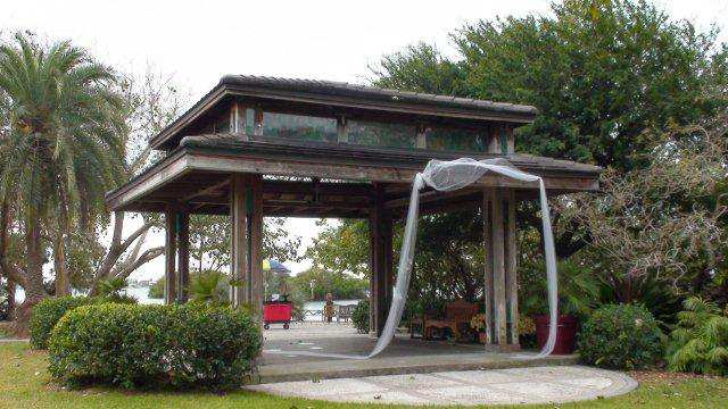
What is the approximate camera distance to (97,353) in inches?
330

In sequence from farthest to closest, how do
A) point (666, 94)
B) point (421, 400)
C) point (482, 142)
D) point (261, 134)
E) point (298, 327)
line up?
point (298, 327)
point (666, 94)
point (482, 142)
point (261, 134)
point (421, 400)

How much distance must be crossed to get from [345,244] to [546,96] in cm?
898

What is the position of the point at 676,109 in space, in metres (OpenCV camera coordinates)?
(7.11, -2.16, 15.78)

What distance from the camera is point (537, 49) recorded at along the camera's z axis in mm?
17500

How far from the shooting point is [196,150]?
9.14 meters

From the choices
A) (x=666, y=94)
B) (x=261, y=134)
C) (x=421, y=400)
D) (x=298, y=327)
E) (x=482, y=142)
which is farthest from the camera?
(x=298, y=327)

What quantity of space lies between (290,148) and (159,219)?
15.9 meters

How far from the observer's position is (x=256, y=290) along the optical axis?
10.2 meters

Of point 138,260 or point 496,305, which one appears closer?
point 496,305

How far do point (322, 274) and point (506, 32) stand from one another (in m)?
38.8

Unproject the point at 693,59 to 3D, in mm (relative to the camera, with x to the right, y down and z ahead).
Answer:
(7698, -3390, 16203)

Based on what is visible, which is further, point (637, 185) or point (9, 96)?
point (9, 96)

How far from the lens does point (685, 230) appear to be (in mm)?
13117

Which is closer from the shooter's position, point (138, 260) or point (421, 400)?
point (421, 400)

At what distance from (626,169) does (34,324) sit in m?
13.6

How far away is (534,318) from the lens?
514 inches

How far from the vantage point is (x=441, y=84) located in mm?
19609

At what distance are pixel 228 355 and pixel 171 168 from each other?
9.36 ft

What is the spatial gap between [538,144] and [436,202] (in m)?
3.32

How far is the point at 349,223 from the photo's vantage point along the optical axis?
2278 centimetres

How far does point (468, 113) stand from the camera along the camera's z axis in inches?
492

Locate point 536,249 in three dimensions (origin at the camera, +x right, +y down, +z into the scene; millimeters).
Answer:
(4689, 1222, 18859)
